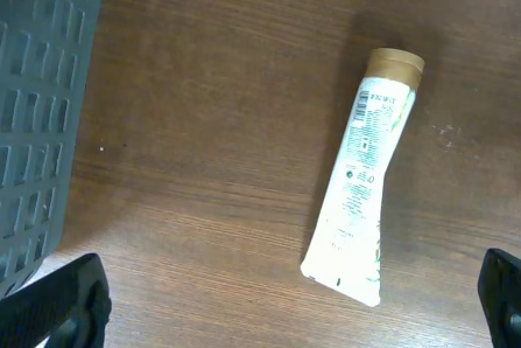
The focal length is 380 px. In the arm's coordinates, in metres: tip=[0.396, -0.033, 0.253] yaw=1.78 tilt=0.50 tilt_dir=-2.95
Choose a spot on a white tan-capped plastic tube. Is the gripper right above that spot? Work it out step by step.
White tan-capped plastic tube: pixel (339, 265)
Where the gripper would land: (291, 185)
Error right in the picture: about 0.042 m
Error up in the picture: about -0.065 m
Picture right, in the arm's axes = (cos(yaw), sin(yaw)) = (cos(1.78), sin(1.78)) = (-0.208, 0.978)
Picture up, in the arm's axes = (-sin(yaw), cos(yaw)) = (-0.978, -0.208)
Move = error right * picture right + error up * picture up = 0.042 * (-0.208, 0.978) + (-0.065) * (-0.978, -0.208) = (0.055, 0.055) m
Goal = tip + move = (0.396, -0.033) + (0.055, 0.055) = (0.451, 0.022) m
Distance to move = sqrt(0.055^2 + 0.055^2) = 0.078 m
Lined up (within 0.02 m)? 0.078 >= 0.02, so no
